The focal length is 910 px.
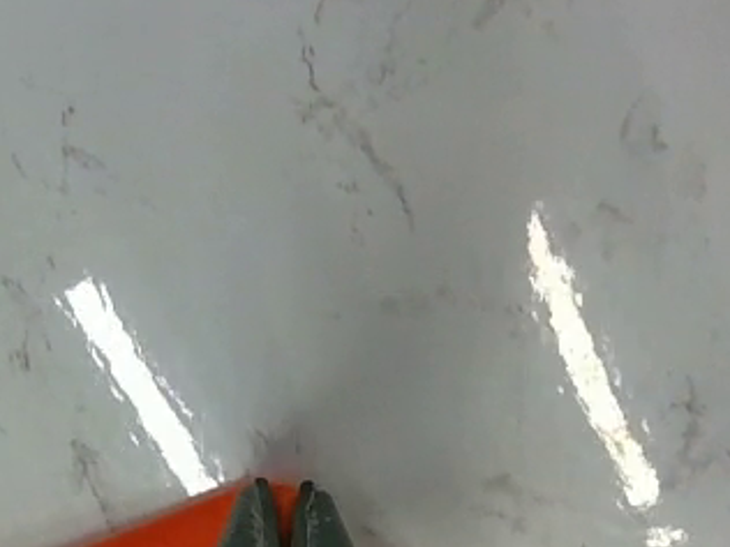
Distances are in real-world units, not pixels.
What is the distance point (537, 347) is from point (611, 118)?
35 mm

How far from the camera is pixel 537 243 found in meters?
0.136

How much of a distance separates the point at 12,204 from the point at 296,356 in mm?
50

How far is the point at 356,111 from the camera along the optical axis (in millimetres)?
133

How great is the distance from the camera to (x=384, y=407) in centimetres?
14.4

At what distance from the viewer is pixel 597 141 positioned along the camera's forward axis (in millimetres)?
132

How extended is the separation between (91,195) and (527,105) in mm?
65

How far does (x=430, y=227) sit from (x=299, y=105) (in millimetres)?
26

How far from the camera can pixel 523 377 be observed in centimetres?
14.1

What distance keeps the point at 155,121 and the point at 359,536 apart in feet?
0.246

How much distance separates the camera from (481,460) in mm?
145

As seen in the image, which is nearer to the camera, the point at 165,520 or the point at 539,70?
the point at 539,70

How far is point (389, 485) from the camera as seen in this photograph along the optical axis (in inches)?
5.79

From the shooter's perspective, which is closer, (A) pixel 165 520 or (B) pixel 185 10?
(B) pixel 185 10

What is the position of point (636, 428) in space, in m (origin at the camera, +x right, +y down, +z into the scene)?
(0.042, 0.024, 0.143)

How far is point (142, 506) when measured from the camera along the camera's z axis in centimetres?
15.0

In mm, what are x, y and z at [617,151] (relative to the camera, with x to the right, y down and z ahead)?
(35, -17, 132)

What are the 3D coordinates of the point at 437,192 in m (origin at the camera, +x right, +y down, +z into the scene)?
(0.010, -0.011, 0.135)

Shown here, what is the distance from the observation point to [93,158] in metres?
0.136
